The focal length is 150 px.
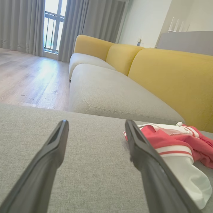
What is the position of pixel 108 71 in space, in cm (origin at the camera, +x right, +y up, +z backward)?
(1.0, 31.4, -132.8)

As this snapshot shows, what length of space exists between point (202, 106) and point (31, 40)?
3481 mm

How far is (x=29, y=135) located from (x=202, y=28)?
74.90 inches

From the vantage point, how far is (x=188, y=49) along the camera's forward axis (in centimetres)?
134.6

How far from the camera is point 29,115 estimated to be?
32.5cm

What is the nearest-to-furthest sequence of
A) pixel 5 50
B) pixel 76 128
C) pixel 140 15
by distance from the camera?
pixel 76 128 < pixel 140 15 < pixel 5 50

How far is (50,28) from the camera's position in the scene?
3.235 metres

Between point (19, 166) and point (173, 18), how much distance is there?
2084 mm

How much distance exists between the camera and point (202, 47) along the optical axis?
1.211 meters

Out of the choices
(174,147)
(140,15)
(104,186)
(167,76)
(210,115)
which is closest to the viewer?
(104,186)

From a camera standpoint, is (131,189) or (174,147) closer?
(131,189)

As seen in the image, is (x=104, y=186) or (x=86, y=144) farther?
(x=86, y=144)

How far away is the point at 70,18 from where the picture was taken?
3116mm

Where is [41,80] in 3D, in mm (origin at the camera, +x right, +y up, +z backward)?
(-793, 318, -1727)

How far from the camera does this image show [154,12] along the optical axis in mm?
1988

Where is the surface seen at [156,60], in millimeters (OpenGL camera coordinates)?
(403, 374, -1226)

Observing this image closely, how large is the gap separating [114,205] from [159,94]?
0.985 meters

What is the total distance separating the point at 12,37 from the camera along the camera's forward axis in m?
2.973

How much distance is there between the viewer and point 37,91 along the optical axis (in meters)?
1.396

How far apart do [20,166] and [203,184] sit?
0.934ft

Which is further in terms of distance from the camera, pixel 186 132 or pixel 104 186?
pixel 186 132

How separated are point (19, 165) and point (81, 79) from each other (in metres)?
0.779

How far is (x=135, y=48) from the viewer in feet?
5.536
